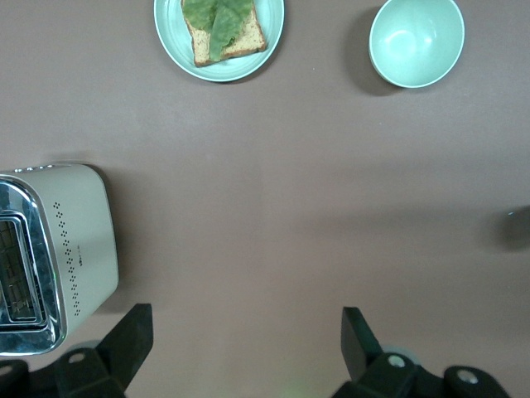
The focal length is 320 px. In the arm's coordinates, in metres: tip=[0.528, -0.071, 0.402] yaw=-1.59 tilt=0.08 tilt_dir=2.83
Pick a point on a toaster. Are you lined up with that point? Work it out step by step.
Toaster: at (58, 244)
Where the gripper would land: (267, 199)
Gap right in the picture ≈ -0.274 m
Gap up in the picture ≈ -0.030 m
Picture right, in the arm's axes = (cos(yaw), sin(yaw)) = (cos(-1.59), sin(-1.59)) = (-0.019, -1.000)
Picture up, in the arm's axes = (-sin(yaw), cos(yaw)) = (1.000, -0.019)
Move = gap right · picture right + gap up · picture up = -0.274 · (-0.019, -1.000) + (-0.030) · (1.000, -0.019) = (-0.025, 0.275) m
Goal = tip + move = (0.528, -0.071) + (-0.025, 0.275) = (0.503, 0.204) m
Length of the move = √((-0.025)² + 0.275²) = 0.276 m
Lined up (within 0.02 m)? 0.276 ≥ 0.02, so no
